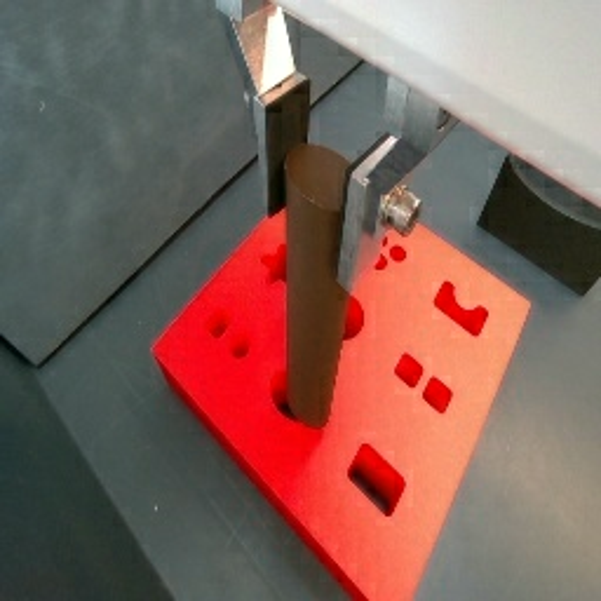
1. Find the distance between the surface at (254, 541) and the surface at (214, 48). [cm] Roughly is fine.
39 cm.
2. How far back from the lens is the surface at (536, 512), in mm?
290 mm.
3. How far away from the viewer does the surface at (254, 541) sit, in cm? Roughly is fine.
28 cm.
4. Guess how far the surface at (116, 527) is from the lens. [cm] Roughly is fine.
27 cm.
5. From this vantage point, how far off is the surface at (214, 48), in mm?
423 mm.
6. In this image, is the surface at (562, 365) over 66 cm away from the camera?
No.
